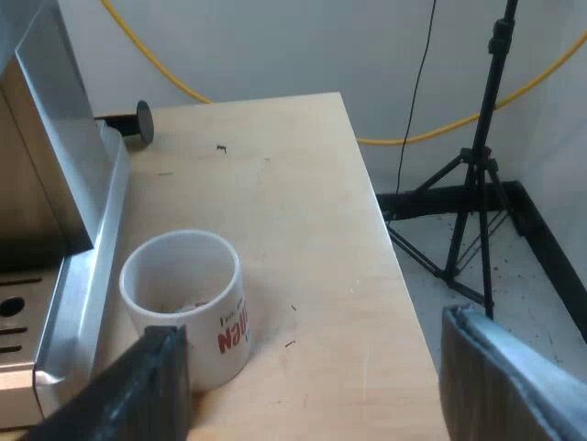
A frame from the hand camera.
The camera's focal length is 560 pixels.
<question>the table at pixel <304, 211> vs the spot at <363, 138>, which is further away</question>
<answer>spot at <363, 138></answer>
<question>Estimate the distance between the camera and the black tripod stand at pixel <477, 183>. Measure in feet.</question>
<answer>4.2</answer>
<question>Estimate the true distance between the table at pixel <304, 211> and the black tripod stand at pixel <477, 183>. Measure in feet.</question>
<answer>2.6</answer>
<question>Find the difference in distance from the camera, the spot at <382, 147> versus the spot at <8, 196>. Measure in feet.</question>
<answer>3.4</answer>
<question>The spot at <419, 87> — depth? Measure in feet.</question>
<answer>4.4</answer>
